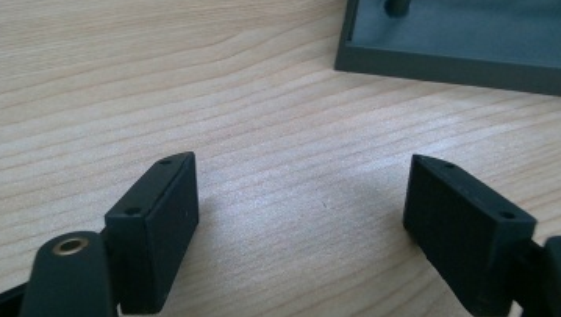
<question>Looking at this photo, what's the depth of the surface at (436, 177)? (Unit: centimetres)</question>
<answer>I'd say 7.8 cm.</answer>
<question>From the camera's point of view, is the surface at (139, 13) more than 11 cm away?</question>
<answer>Yep</answer>
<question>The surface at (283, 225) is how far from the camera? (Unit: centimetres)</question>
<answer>About 10.8 cm.</answer>
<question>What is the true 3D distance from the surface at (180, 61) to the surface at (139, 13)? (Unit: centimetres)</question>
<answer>Roughly 3.8 cm in a straight line.</answer>
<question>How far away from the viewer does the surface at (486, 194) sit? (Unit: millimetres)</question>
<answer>About 69 mm.</answer>
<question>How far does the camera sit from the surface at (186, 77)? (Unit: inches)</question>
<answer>Estimated at 5.3 in.</answer>
